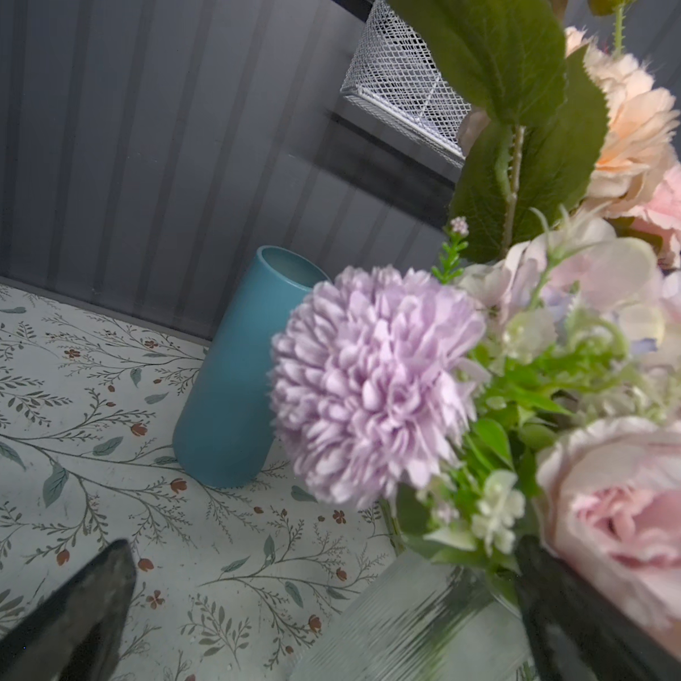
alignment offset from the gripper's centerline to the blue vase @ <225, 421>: left: 83 mm, down: 126 mm
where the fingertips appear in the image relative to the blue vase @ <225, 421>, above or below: below
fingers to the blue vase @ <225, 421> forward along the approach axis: 214 mm
